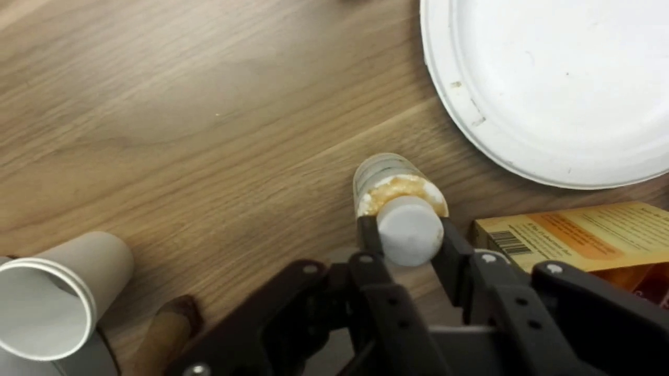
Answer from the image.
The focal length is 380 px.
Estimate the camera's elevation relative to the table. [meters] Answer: 0.246 meters
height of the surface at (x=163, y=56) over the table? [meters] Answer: 0.000 meters
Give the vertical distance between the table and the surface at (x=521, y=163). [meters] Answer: 0.019 meters
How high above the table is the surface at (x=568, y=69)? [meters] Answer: 0.000 meters
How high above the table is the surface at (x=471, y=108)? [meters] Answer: 0.019 meters
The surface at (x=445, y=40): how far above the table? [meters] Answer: 0.020 meters
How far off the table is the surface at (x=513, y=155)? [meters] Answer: 0.018 meters
